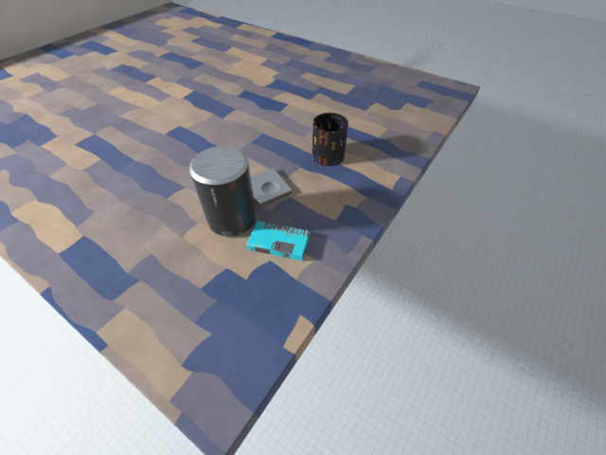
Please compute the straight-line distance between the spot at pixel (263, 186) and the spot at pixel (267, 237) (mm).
116
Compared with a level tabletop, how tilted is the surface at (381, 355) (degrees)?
0
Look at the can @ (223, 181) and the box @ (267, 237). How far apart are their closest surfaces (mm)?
5
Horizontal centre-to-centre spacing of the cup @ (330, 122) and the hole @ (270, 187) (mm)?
136
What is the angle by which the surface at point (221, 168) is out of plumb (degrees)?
90
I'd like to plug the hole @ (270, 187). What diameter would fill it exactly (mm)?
30
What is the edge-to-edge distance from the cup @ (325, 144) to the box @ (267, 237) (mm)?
161
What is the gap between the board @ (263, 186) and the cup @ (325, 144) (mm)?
76
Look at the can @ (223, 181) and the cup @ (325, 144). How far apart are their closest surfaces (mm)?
151
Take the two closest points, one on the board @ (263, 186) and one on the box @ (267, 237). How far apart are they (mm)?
39
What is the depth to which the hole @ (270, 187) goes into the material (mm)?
6
